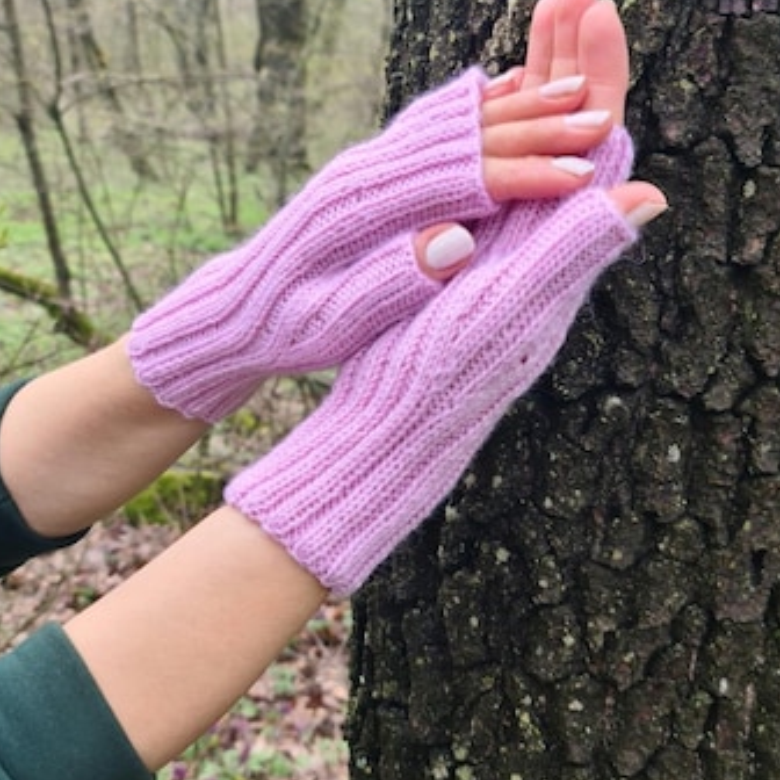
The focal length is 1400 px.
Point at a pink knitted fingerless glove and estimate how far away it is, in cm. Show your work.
Position in the image: (430, 393)
Opposite edges: (286, 546), (607, 198)
Size in pixels = sqrt((607 - 286)^2 + (546 - 198)^2) = 473 px
Physical size: about 19.5 cm
Depth = focal length * physical size / size in pixels = 1400 * 19.5 / 473 = 57.7 cm
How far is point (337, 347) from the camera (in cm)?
61.5
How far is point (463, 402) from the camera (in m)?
0.577
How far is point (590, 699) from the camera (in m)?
0.653
